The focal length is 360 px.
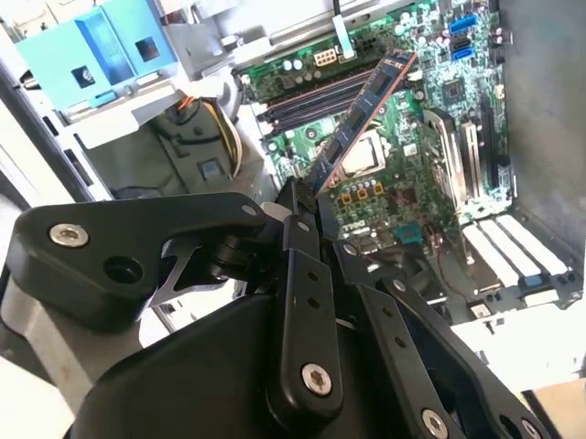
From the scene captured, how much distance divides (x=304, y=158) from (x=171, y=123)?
147mm

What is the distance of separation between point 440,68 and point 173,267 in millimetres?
346

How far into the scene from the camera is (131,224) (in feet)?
0.260

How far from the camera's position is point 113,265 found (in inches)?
2.75

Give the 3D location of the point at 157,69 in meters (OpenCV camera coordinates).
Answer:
(-0.078, -0.087, 0.208)

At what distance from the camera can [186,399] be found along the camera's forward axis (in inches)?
2.24

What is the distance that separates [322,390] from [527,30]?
1.150 feet

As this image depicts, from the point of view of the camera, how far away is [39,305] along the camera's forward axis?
0.064m

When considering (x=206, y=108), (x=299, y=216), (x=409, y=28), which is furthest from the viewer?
(x=206, y=108)

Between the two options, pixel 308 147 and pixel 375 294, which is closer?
pixel 375 294

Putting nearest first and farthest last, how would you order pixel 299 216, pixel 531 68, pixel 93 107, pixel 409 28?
pixel 299 216
pixel 93 107
pixel 531 68
pixel 409 28

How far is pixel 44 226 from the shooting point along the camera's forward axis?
6.7 cm

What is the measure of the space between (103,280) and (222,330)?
24 mm

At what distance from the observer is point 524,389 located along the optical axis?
1.947 ft

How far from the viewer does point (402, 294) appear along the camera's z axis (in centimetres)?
11.0

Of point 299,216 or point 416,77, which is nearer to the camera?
point 299,216

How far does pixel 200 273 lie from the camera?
10.4 centimetres

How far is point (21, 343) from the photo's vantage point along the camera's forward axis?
0.072 meters

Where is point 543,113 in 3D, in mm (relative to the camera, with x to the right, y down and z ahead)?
(218, -91, 310)

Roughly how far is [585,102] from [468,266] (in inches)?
6.97

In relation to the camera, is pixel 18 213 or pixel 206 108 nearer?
pixel 206 108

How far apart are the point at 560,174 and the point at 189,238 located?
346mm

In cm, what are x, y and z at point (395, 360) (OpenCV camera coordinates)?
(2.1, 3.0, 7.5)
